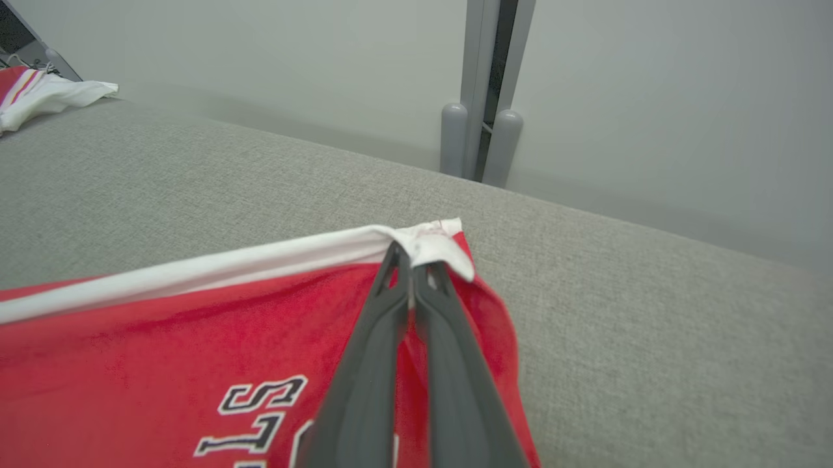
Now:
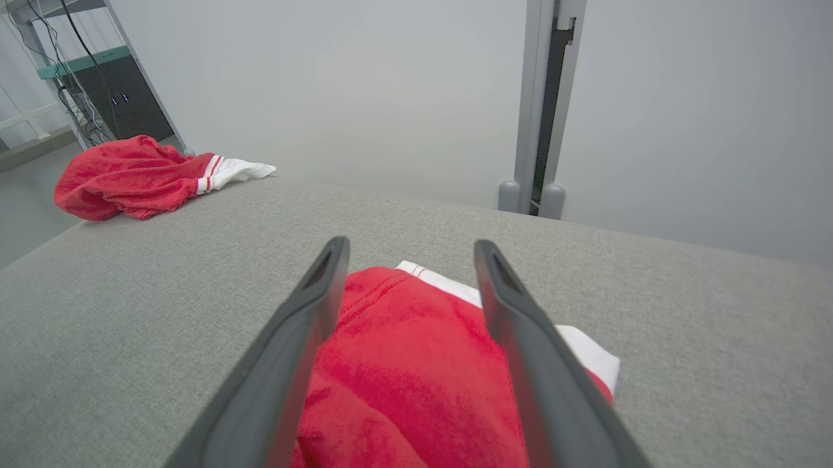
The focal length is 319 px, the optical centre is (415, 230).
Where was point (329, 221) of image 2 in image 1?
[136, 196]
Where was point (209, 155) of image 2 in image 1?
[18, 70]
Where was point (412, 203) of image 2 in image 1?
[279, 158]
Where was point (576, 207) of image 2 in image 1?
[534, 137]
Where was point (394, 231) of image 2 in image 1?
[225, 221]
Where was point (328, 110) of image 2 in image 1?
out of view
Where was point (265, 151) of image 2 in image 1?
[141, 49]
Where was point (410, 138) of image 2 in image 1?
[320, 35]
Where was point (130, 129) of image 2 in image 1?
out of view
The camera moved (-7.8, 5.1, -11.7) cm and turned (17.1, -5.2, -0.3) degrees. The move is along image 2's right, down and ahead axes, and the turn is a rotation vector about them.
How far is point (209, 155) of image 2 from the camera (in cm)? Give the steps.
In image 1: (18, 70)
Lens distortion: too large to triangulate
Depth by eye ~ 51.3 cm
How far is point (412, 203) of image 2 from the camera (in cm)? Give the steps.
In image 1: (279, 158)
Lens distortion: small
Without the rotation = (279, 158) rotated by (-17.1, 5.2, 0.3) degrees = (315, 255)
Parallax in x = 315 - 412 = -97 px
Pixels from centre = 315 - 415 = -100 px
Depth = (focal length * move right - pixels from centre * move ahead) / parallax = (319 * (-7.8) - (-100) * (-11.7)) / (-97) = (-2488.2 - 1170) / (-97) = -3658.2 / (-97) = 37.7 cm
